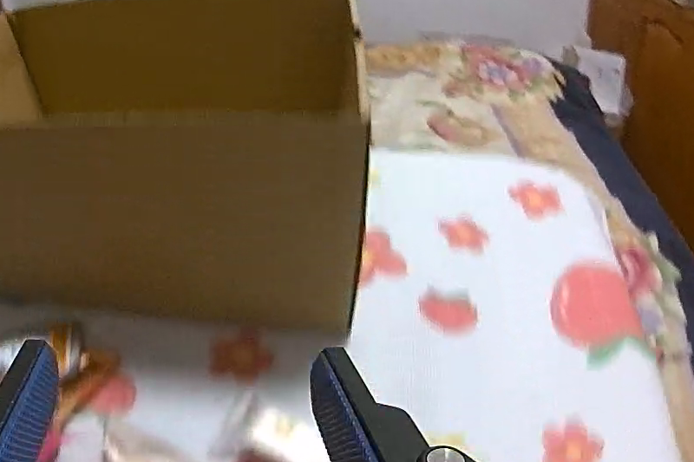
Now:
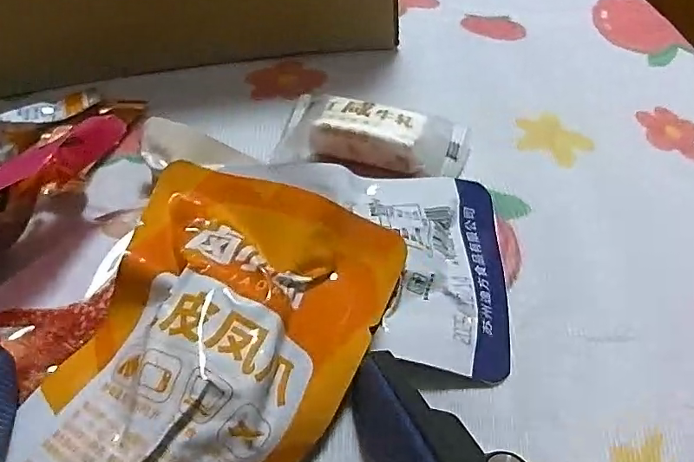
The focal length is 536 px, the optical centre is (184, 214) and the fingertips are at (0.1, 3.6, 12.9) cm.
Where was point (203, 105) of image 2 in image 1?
[167, 369]
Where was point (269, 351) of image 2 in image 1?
out of view
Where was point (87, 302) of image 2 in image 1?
out of view
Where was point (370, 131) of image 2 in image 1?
[286, 456]
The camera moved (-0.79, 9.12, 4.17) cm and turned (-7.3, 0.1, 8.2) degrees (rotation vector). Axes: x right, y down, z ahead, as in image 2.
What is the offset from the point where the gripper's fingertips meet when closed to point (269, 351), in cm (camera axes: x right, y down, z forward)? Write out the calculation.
Same point in image 1: out of view, so can't triangulate
Depth ≈ 10.4 cm
Right of the camera ≈ 1.7 cm
Down from the camera ≈ 2.8 cm
Offset = (right, down, depth) − fingertips = (1.7, 2.8, 10.4) − (0.1, 3.6, 12.9) = (1.6, -0.8, -2.5) cm
Between the fingers? maybe
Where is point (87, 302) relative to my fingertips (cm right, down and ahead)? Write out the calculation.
Same point in image 1: out of view, so can't triangulate
Depth ≈ 13.6 cm
Right of the camera = (x − centre x) × depth / focal length = (87 − 184) × 13.6 / 536 = -2.5 cm
Down from the camera = (y − centre y) × depth / focal length = (302 − 214) × 13.6 / 536 = 2.2 cm
Offset = (right, down, depth) − fingertips = (-2.5, 2.2, 13.6) − (0.1, 3.6, 12.9) = (-2.6, -1.4, 0.7) cm
Between the fingers? maybe
